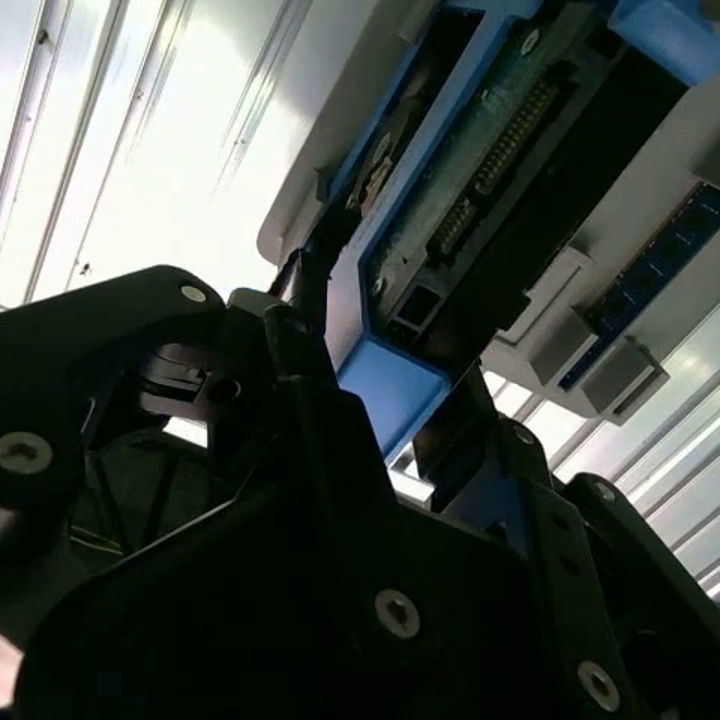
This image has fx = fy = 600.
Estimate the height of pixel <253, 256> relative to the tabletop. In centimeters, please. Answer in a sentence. Its height is 0.0 centimeters.
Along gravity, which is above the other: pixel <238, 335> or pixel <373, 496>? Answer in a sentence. It's pixel <373, 496>.
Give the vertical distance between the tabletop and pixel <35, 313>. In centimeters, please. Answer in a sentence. Its height is 18.6 centimeters.
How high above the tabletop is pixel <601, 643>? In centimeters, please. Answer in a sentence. Its height is 21.9 centimeters.
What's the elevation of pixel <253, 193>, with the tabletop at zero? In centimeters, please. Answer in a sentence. It's 0.0 centimeters up.
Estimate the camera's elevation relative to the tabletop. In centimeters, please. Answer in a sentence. It's 26.1 centimeters up.
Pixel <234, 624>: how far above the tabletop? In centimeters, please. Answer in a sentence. It's 22.2 centimeters up.
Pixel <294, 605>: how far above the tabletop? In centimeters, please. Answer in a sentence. It's 21.8 centimeters up.
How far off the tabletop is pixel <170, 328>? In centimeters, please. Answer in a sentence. It's 17.6 centimeters up.
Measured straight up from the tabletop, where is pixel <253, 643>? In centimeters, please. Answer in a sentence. It's 22.4 centimeters up.
